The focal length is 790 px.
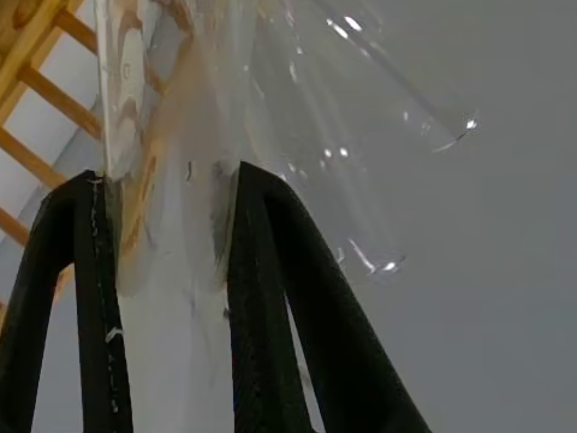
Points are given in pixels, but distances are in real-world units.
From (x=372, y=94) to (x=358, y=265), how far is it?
0.103 metres

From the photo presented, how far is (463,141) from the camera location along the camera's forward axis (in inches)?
19.21

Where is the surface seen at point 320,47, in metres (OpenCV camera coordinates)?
(0.017, -0.101, 0.490)

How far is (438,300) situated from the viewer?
19.60 inches

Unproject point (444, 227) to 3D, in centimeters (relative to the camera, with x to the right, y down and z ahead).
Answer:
(8.7, 0.7, 49.3)

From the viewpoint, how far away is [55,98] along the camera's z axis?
1.075 ft

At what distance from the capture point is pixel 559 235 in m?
0.489

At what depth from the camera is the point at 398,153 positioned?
19.36 inches

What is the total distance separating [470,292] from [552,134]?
0.100m

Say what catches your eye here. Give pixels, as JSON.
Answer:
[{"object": "clear tube", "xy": [171, 87]}]

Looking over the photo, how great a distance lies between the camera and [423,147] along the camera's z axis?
0.490 metres

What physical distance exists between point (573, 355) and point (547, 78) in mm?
158

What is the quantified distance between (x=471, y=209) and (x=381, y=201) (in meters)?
0.050

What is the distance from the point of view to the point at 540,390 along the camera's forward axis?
499 mm

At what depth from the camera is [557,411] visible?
499 millimetres
